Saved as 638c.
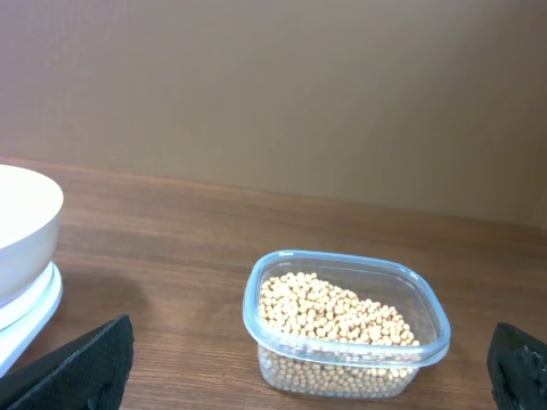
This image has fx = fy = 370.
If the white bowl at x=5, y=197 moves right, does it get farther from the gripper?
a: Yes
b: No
b
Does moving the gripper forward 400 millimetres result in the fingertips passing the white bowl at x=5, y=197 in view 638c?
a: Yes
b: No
a
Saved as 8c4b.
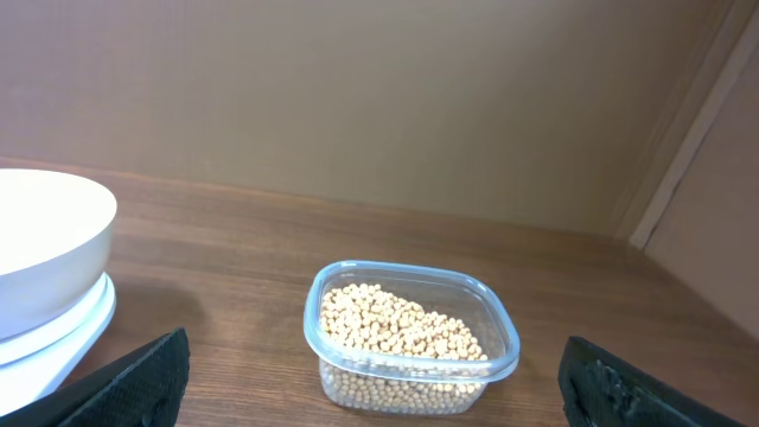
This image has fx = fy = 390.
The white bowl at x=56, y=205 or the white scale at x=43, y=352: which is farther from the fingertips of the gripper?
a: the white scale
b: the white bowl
b
